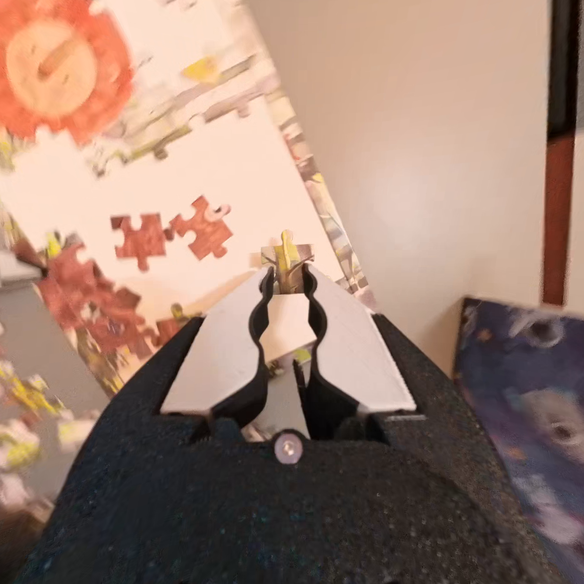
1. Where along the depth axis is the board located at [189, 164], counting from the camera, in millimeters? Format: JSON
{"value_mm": 166}
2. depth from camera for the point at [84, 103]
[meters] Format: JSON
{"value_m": 0.157}
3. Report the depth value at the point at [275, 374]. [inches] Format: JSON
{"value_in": 7.6}
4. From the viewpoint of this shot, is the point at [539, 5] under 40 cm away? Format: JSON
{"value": true}
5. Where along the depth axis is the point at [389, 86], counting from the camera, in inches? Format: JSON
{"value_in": 6.5}
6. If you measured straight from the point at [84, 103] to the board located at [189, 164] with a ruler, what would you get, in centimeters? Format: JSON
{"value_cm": 7.3}
